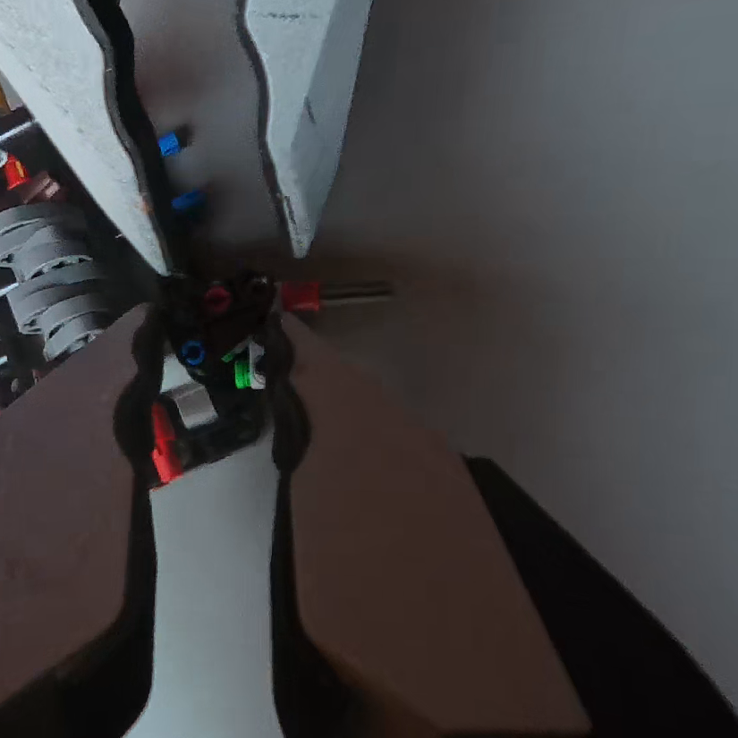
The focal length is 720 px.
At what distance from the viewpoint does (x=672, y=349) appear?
0.556ft

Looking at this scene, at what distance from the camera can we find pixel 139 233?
0.424 ft

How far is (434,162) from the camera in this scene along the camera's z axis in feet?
0.572

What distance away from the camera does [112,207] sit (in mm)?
126

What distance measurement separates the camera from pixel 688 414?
16.8 cm

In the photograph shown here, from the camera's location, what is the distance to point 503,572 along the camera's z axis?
83 mm

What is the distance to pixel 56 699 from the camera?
6.1cm

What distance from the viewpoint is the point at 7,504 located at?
0.079m
